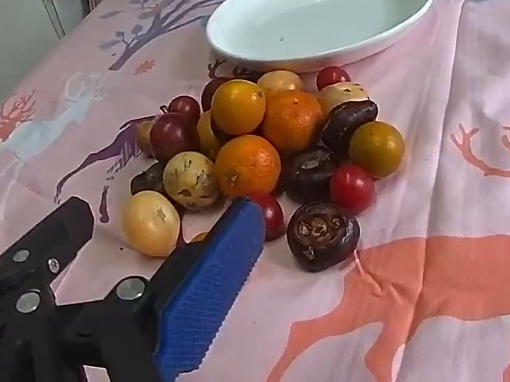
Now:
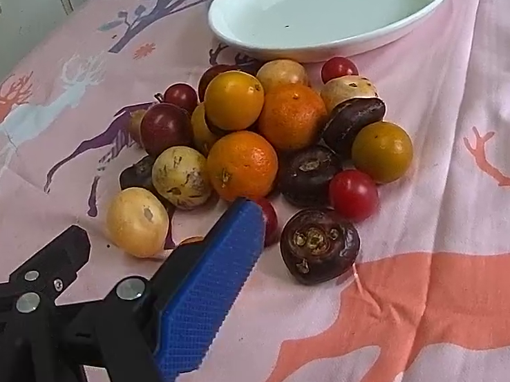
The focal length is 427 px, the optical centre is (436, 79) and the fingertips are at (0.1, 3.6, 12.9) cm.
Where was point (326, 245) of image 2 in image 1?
[329, 233]
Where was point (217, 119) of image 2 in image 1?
[223, 125]
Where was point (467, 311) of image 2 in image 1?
[461, 287]
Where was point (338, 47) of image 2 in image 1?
[331, 57]
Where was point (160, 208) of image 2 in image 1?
[172, 209]
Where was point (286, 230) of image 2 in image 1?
[292, 221]
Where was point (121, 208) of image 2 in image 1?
[136, 209]
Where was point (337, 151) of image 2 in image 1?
[335, 151]
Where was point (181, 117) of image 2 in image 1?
[187, 125]
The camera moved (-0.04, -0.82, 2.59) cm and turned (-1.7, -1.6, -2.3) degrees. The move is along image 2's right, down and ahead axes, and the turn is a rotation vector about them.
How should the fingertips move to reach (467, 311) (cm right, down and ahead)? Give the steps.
Match in image 1: (461, 287)
Lens distortion: too large to triangulate
Depth by eye ~ 18.6 cm
Right of the camera ~ 1.5 cm
Down from the camera ~ 11.3 cm
Offset = (right, down, depth) - fingertips = (1.5, 11.3, 18.6) - (0.1, 3.6, 12.9) = (1.4, 7.7, 5.7) cm
Between the fingers? no
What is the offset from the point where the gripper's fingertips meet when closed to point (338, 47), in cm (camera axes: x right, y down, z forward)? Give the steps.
Match in image 1: (331, 57)
Lens distortion: small
With the camera's turn undone = (331, 57) rotated by (1.7, 1.6, 2.3) degrees = (345, 41)
Disparity in x = 345 - 338 = 7 px, too small to triangulate
Depth by eye ~ 33.3 cm
Right of the camera ~ -7.8 cm
Down from the camera ~ -2.6 cm
Offset = (right, down, depth) - fingertips = (-7.8, -2.6, 33.3) - (0.1, 3.6, 12.9) = (-7.9, -6.2, 20.4) cm
Between the fingers? no
